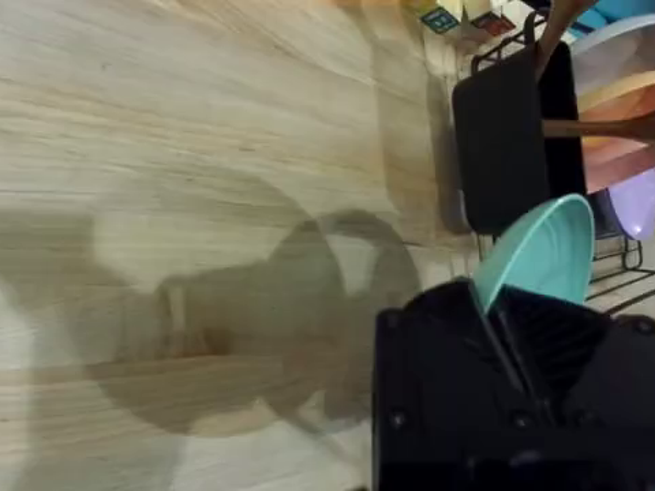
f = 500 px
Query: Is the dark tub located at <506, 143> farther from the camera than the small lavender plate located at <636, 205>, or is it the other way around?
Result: the small lavender plate
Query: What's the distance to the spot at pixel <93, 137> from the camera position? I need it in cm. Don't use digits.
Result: thirty-one centimetres
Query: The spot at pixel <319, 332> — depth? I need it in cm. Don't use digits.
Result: thirty-nine centimetres
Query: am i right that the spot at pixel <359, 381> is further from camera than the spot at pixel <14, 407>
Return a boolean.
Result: true
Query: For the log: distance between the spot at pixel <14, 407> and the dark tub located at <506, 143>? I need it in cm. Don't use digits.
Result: thirty-eight centimetres
